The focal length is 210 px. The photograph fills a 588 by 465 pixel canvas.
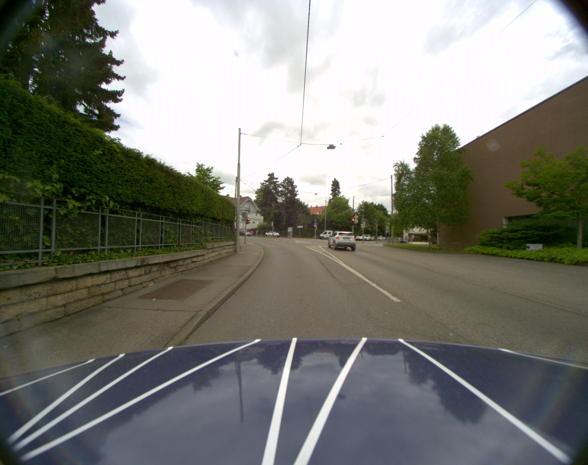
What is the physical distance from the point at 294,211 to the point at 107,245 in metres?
52.6

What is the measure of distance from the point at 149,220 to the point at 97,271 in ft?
6.27

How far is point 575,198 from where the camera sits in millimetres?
10245

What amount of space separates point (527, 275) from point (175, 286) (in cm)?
1323

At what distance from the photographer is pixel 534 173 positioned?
1384 cm

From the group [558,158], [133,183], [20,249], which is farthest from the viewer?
[558,158]

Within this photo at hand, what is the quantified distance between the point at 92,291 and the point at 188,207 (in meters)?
3.63

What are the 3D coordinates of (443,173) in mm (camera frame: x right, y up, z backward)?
(11793, 4851, -16408)

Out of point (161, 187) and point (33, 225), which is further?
point (161, 187)

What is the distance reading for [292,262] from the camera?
1147cm

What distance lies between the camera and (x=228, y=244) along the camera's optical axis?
11.8 m

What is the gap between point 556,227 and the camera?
11.8 meters

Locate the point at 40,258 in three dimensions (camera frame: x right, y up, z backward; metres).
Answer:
(-3.78, -0.36, -3.07)

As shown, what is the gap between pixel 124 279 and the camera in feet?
14.2

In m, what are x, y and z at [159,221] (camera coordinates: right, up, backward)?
(-3.83, 0.38, -5.82)

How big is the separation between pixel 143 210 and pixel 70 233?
1471 mm

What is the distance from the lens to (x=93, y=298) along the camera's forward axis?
3697 millimetres

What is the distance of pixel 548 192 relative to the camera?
10632 millimetres

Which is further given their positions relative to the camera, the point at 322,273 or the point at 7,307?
the point at 322,273

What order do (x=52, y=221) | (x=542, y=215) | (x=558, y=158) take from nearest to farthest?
(x=52, y=221) → (x=542, y=215) → (x=558, y=158)

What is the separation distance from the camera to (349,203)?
173ft

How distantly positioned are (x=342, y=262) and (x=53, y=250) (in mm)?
10270

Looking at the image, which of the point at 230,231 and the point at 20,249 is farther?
the point at 230,231
